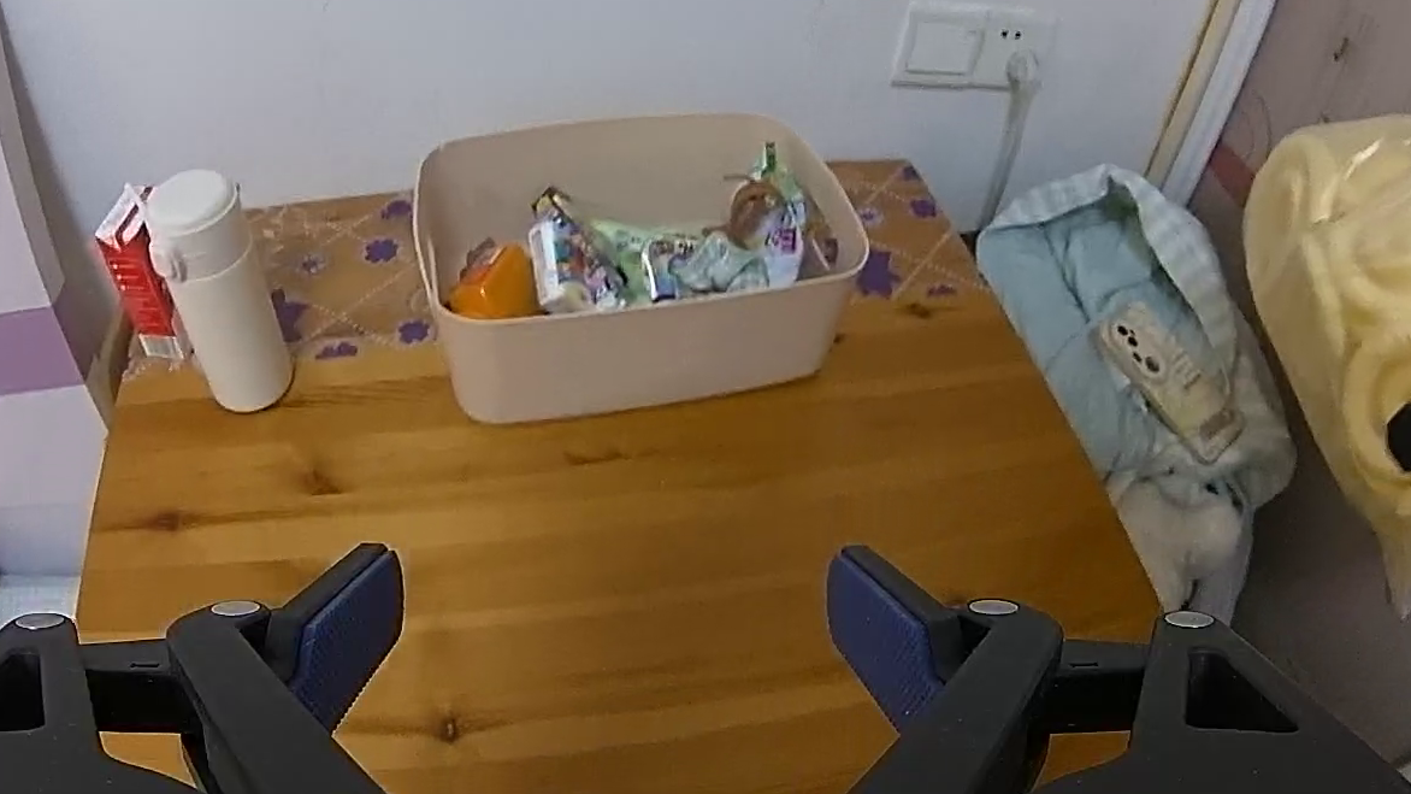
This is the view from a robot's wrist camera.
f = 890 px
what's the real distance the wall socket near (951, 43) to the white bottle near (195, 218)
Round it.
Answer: 67 cm
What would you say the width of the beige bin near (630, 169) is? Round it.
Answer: 32 cm
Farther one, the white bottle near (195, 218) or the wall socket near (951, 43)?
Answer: The wall socket
